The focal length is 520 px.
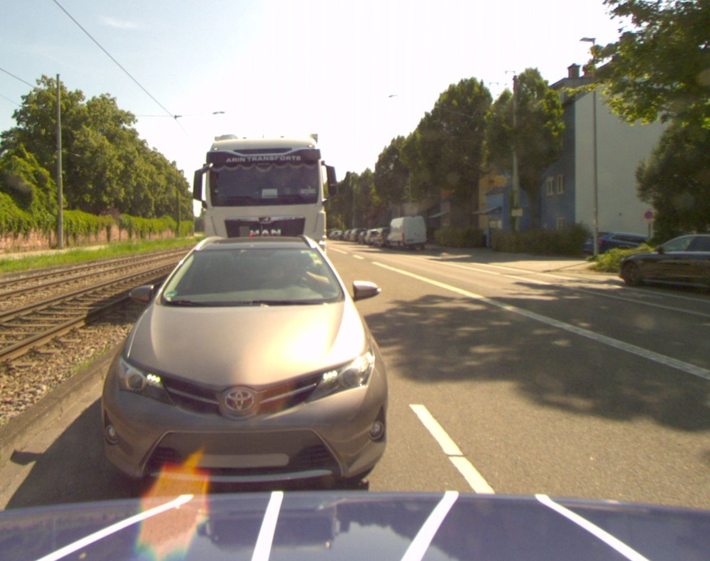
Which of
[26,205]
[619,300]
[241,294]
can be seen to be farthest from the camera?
[26,205]

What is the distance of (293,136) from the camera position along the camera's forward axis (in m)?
11.3

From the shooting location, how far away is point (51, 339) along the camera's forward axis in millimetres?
6899

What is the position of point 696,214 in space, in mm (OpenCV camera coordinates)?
(12597, -2620, 21668)

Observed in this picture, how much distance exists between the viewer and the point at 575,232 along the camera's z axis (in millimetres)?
32584

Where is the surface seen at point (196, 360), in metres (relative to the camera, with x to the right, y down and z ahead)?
(-0.96, 0.47, 2.97)

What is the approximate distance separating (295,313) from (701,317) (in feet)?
31.0

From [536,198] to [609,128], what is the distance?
226 inches

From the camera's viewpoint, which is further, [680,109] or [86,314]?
[680,109]

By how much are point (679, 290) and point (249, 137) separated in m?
12.0

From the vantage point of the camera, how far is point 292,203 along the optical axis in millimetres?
9861

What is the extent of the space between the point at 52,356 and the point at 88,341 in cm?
95

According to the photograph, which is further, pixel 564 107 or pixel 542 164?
pixel 564 107

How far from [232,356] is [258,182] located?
9.42m

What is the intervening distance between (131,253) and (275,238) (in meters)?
21.3

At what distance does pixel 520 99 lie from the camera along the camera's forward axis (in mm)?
32050

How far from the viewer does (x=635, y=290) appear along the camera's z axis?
15367 mm

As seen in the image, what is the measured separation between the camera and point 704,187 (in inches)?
836

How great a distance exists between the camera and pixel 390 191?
206ft

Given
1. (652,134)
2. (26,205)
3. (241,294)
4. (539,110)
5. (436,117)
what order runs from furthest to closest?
(436,117) → (652,134) → (539,110) → (26,205) → (241,294)

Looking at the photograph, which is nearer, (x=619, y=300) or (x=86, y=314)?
(x=86, y=314)

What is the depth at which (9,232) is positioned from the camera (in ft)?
83.0

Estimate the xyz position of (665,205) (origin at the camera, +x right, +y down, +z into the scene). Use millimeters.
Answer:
(12557, -3254, 23592)
